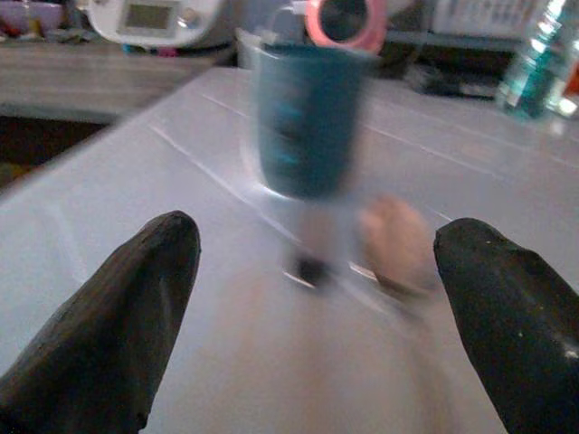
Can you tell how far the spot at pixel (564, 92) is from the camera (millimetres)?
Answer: 489mm, roughly.
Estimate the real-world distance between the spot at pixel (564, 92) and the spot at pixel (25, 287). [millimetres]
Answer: Around 619mm, point to point.
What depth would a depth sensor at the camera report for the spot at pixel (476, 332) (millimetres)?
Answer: It's 80mm away.
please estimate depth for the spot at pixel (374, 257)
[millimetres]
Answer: Close to 190mm.
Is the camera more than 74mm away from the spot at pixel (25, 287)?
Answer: yep
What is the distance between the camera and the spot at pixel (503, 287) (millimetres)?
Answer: Depth: 70mm.
